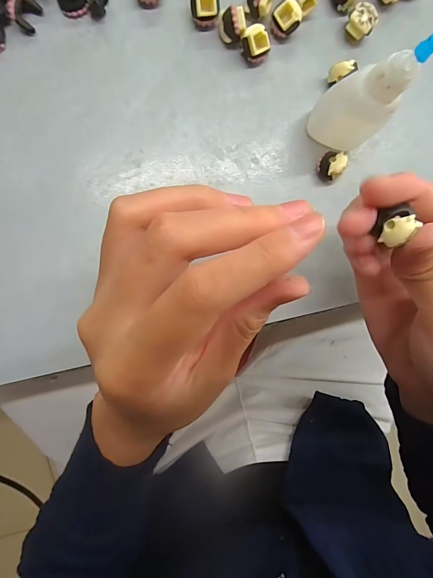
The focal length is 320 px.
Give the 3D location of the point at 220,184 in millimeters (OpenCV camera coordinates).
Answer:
(2, -64, 190)

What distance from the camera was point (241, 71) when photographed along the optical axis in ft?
0.604

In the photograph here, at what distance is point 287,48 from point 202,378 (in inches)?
7.76

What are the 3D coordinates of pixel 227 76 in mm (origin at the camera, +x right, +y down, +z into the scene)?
(7, -127, 184)

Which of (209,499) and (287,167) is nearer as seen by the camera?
(287,167)

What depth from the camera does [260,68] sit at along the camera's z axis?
18.6 cm

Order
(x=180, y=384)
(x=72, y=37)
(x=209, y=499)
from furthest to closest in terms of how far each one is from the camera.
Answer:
(x=209, y=499), (x=72, y=37), (x=180, y=384)

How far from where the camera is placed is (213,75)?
18.3 centimetres

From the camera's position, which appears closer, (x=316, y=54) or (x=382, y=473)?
(x=316, y=54)

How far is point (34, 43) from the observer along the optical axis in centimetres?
17.0

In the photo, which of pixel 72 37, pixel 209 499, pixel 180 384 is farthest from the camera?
pixel 209 499

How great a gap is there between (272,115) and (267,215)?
0.121 metres

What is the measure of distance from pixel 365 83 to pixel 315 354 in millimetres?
315

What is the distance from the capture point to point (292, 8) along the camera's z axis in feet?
0.558

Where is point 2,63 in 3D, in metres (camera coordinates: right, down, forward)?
(-0.118, -0.124, 0.171)

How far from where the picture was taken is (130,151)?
0.600 feet

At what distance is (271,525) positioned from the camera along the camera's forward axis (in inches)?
9.52

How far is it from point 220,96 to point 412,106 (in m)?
0.125

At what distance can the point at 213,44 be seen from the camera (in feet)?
0.595

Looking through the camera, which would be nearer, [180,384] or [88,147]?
[180,384]

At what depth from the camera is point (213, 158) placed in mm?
188

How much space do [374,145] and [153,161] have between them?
0.460 ft

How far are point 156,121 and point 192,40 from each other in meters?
0.052
